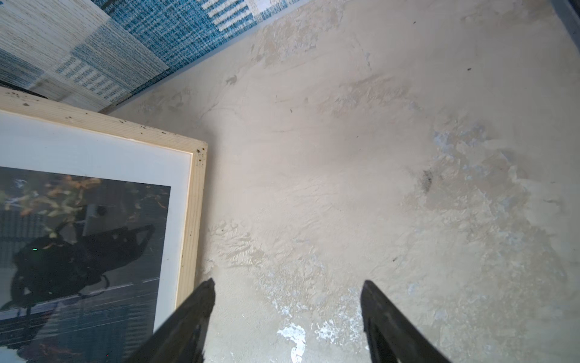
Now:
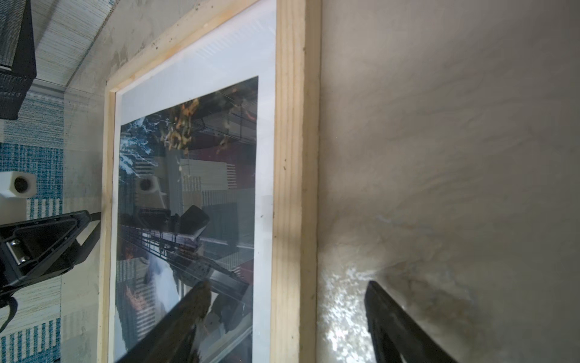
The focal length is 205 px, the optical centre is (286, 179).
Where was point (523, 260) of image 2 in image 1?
[333, 247]
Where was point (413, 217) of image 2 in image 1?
[303, 237]
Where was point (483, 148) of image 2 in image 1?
[321, 210]
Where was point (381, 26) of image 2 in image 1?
[288, 161]
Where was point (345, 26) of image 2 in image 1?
[275, 158]
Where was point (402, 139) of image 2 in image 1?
[297, 206]
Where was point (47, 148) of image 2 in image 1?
out of view
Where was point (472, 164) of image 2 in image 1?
[318, 215]
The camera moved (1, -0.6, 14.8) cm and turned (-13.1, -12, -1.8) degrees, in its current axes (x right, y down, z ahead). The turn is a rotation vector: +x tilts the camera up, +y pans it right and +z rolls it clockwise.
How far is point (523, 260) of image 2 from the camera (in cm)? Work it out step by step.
In image 1: (333, 247)
Lens distortion: small
Without the rotation = (333, 247) rotated by (13.1, 12, 1.8) degrees = (376, 203)
Shift in x = 376 − 523 = -147 px
Pixels from centre = 376 − 286 = 90 px
Depth = (focal length × move right − pixels from centre × move ahead) ÷ shift = (205 × 1 − 90 × 14.8) ÷ (-147) = (205 − 1332) ÷ (-147) = -1127 ÷ (-147) = 7.7 cm
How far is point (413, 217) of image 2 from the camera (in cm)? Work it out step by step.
In image 1: (303, 237)
Lens distortion: small
Without the rotation = (303, 237) rotated by (13.1, 12, 1.8) degrees = (345, 191)
Shift in x = 345 − 413 = -68 px
Pixels from centre = 345 − 286 = 59 px
Depth = (focal length × move right − pixels from centre × move ahead) ÷ shift = (205 × 1 − 59 × 14.8) ÷ (-68) = (205 − 873.2) ÷ (-68) = -668.2 ÷ (-68) = 9.8 cm
